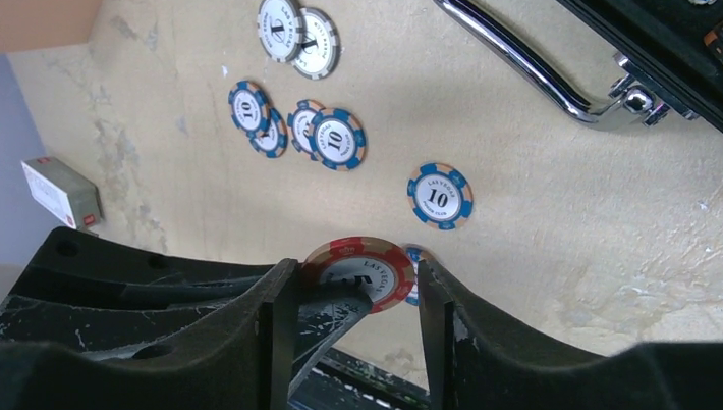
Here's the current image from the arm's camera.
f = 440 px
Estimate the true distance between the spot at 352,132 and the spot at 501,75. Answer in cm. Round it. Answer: 9cm.
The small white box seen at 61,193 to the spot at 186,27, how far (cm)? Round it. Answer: 32cm.
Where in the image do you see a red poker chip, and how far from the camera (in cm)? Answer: 362,267, 15cm
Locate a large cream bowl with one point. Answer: Large cream bowl not visible.
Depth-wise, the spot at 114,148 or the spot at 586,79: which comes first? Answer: The spot at 586,79.
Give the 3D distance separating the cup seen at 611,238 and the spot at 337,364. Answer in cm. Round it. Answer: Not found.
